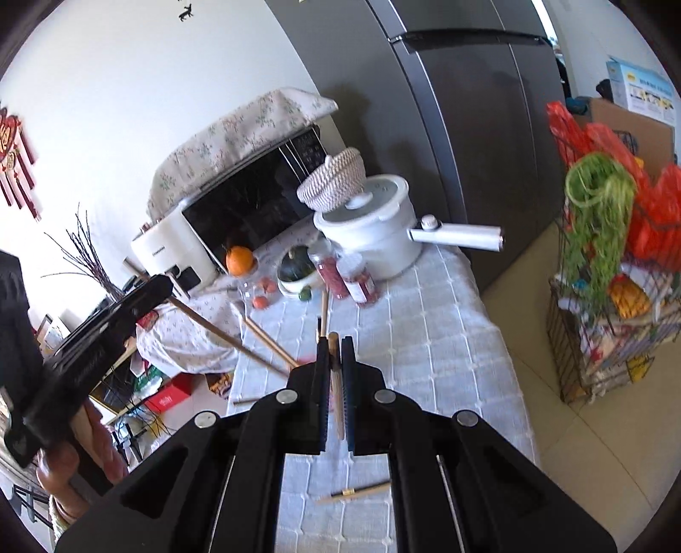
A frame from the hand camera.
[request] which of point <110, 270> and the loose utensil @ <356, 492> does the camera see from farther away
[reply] point <110, 270>
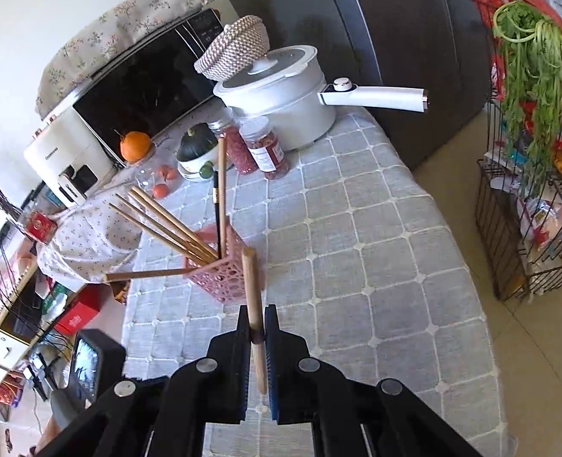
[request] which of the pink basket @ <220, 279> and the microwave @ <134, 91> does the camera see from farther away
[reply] the microwave
